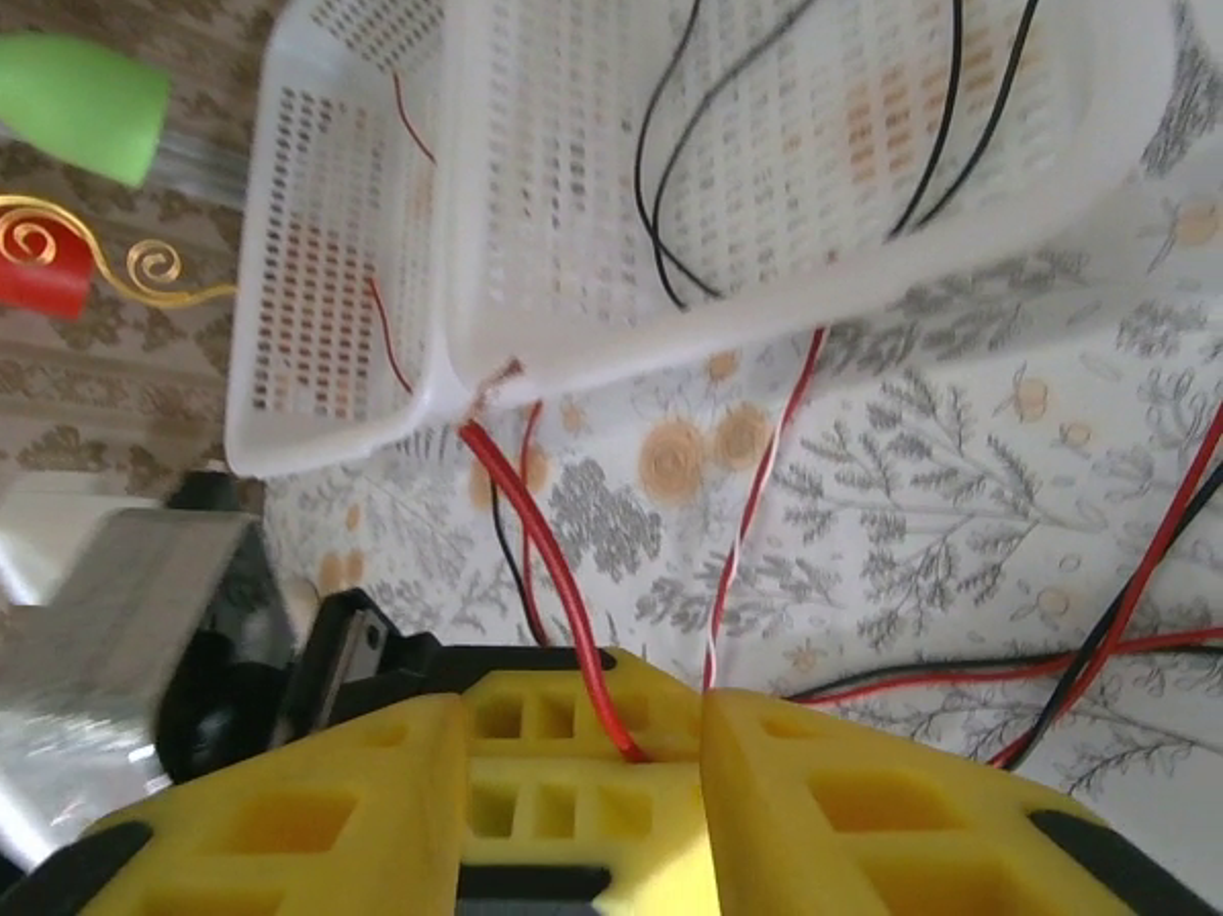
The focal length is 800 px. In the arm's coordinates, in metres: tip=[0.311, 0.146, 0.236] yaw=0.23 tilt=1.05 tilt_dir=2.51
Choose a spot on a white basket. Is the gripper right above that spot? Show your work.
White basket: pixel (530, 41)
Spot straight below the gripper: (1140, 670)
Offset right in the picture: about -0.181 m
Offset up in the picture: about 0.297 m
Picture right, in the arm's axes = (cos(yaw), sin(yaw)) = (cos(0.23), sin(0.23)) = (0.974, 0.228)
Picture up, in the arm's axes = (-sin(yaw), cos(yaw)) = (-0.228, 0.974)
Move = offset right * picture right + offset up * picture up = -0.181 * (0.974, 0.228) + 0.297 * (-0.228, 0.974) = (-0.244, 0.248) m
Goal = tip + move = (0.311, 0.146) + (-0.244, 0.248) = (0.067, 0.394) m
Length of the move = sqrt((-0.244)^2 + 0.248^2) = 0.348 m
Lined up (within 0.02 m)? 0.348 >= 0.02, so no
